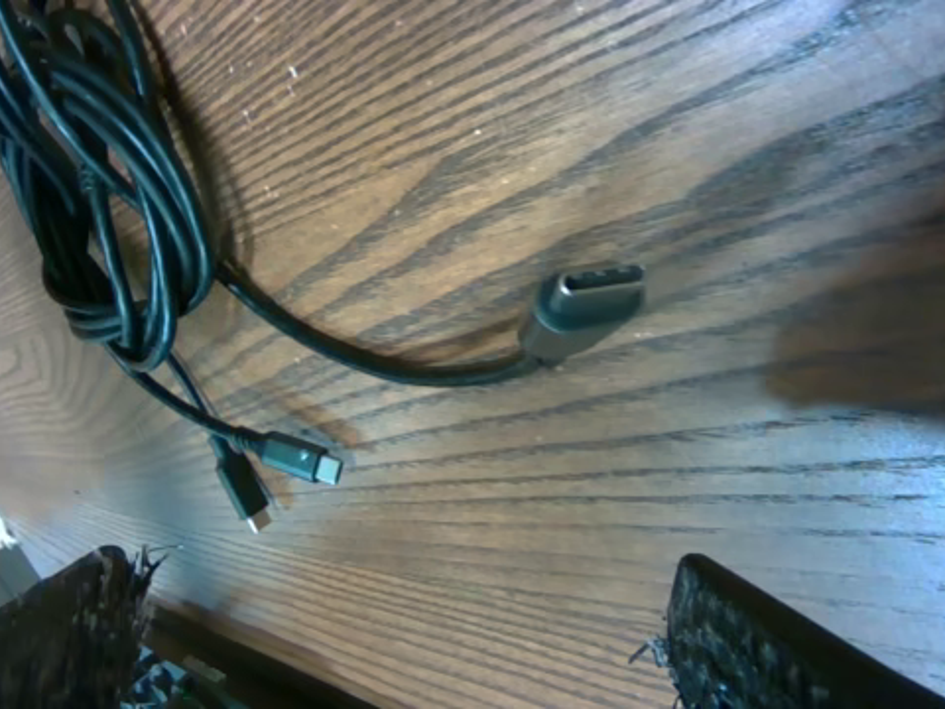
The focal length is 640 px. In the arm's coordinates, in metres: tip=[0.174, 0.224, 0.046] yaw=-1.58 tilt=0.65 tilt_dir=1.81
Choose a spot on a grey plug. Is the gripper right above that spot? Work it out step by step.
Grey plug: pixel (589, 298)
Where the gripper would land: (580, 395)
Offset right in the image ≈ 0.003 m
Offset up in the image ≈ 0.029 m
Image right, in the arm's axes = (cos(yaw), sin(yaw)) = (cos(-1.58), sin(-1.58)) = (-0.009, -1.000)
Image up, in the arm's axes = (-sin(yaw), cos(yaw)) = (1.000, -0.009)
Move = offset right * image right + offset up * image up = 0.003 * (-0.009, -1.000) + 0.029 * (1.000, -0.009) = (0.029, -0.003) m
Goal = tip + move = (0.174, 0.224) + (0.029, -0.003) = (0.203, 0.221) m
Length of the move = sqrt(0.029^2 + (-0.003)^2) = 0.029 m
Lined up (within 0.02 m)? 0.029 >= 0.02, so no
